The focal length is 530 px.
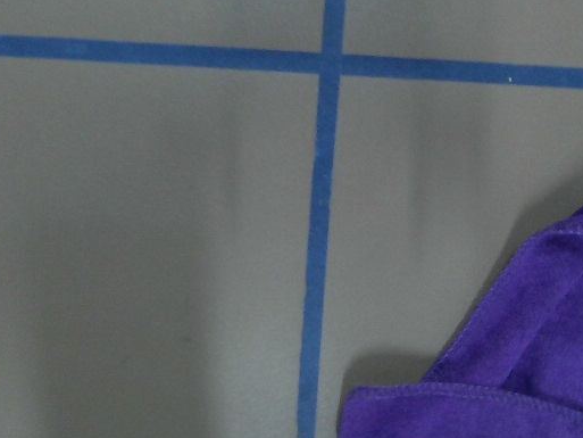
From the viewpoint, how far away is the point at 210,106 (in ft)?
0.83

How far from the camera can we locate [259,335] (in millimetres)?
264

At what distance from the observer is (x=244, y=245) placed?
0.26m

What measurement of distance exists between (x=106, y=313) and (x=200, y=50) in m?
0.14

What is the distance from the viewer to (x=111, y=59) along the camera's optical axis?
25.0cm

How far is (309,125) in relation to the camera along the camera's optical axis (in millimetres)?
254

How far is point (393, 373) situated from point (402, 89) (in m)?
0.14

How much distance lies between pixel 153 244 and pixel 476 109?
0.17 m

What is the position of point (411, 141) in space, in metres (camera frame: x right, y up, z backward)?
(0.059, 0.038, -0.256)

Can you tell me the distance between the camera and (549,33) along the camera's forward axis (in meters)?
0.25

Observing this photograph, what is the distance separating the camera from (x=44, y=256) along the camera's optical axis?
25.9cm

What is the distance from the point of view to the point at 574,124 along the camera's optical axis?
256mm

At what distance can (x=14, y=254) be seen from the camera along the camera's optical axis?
25.8 centimetres

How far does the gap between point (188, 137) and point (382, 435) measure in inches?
6.77

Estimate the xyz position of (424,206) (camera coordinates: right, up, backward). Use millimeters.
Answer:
(66, 6, -259)

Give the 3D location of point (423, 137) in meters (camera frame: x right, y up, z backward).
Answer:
(0.064, 0.040, -0.256)

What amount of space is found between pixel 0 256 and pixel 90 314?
0.05 meters

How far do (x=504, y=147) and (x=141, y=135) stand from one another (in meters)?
0.18
